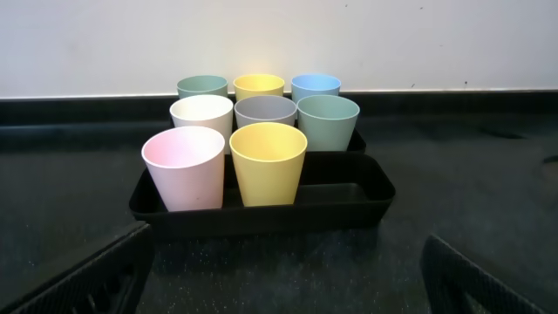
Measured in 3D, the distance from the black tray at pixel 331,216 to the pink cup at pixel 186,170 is 0.149 meters.
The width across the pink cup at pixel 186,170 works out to 0.068 meters.
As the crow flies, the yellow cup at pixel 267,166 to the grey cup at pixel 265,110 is 0.152 meters.
